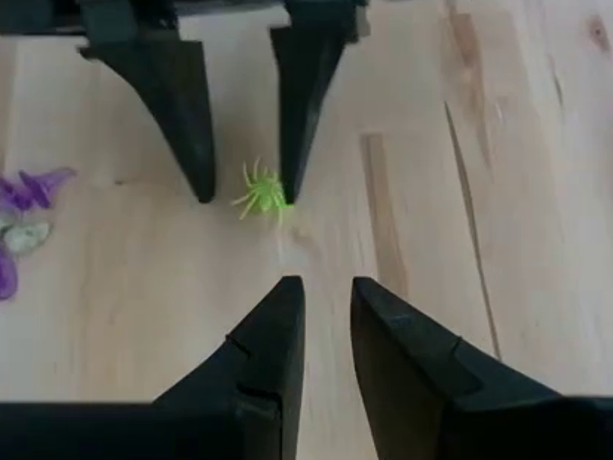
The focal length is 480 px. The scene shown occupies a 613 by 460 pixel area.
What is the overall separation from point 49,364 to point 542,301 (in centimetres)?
21.4

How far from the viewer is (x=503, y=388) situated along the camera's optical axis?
0.06 meters

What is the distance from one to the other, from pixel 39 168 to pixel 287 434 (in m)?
0.22

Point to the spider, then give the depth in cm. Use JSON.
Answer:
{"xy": [261, 193], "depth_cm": 22.4}

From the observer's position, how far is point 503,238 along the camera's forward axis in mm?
217

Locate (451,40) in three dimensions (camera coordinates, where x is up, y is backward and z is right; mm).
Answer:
(97, -246, 74)

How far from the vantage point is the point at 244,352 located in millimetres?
70

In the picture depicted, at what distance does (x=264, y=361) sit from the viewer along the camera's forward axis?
6.8 centimetres

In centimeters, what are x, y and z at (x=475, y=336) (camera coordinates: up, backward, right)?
(-4.5, -20.5, 7.1)

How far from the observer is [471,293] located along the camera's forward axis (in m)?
0.21

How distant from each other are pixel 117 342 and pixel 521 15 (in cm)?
25.4

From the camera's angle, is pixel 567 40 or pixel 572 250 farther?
pixel 567 40

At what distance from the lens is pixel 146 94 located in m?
0.19

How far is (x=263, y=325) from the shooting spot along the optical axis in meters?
0.08

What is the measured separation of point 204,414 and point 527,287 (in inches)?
8.02

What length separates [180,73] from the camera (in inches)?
7.70

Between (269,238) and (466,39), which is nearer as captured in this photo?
(269,238)

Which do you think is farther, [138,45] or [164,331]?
[164,331]
